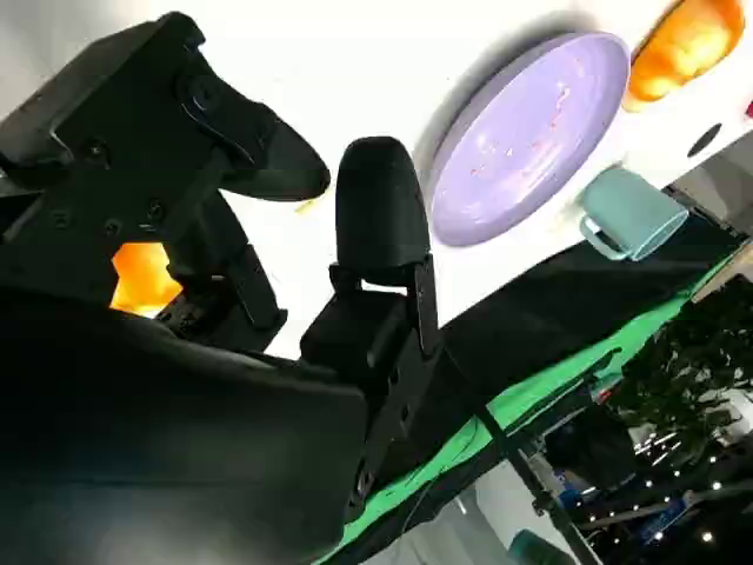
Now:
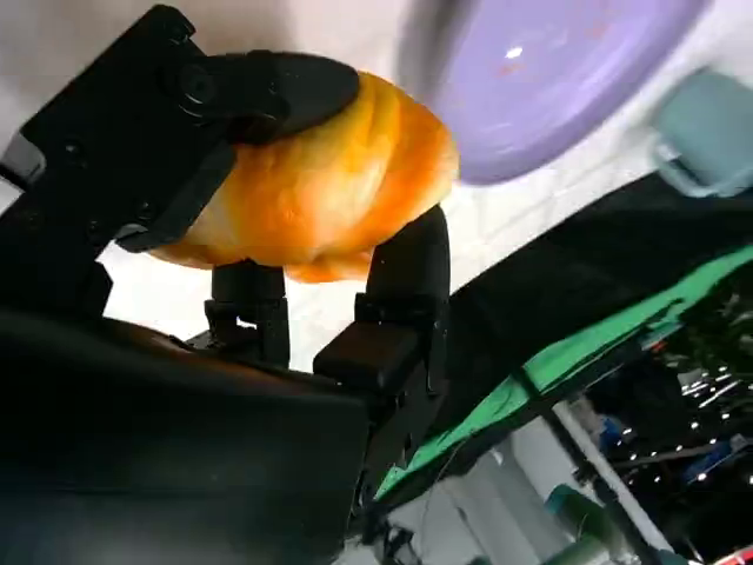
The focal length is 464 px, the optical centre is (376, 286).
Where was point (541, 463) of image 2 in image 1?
[504, 511]
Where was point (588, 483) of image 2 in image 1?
[546, 510]
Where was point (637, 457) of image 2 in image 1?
[596, 518]
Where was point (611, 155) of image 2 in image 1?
[552, 228]
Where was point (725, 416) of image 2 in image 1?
[676, 473]
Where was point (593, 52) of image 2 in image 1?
[535, 157]
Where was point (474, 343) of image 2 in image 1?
[443, 385]
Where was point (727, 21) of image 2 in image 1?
[626, 137]
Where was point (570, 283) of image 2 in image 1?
[525, 333]
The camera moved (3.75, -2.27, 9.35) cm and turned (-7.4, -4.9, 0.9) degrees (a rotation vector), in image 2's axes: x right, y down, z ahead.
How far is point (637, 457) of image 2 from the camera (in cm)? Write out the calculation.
In image 1: (596, 518)
Lens distortion: small
Without the rotation = (596, 518) rotated by (7.4, 4.9, -0.9) degrees = (636, 452)
Parallax in y = 452 - 457 = -5 px, too small to triangulate
Depth by eye ~ 559.2 cm
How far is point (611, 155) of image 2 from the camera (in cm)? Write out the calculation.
In image 1: (552, 228)
Lens distortion: small
Without the rotation = (552, 228) rotated by (7.4, 4.9, -0.9) degrees = (603, 159)
Parallax in x = 603 - 611 = -8 px, too small to triangulate
Depth by eye ~ 44.3 cm
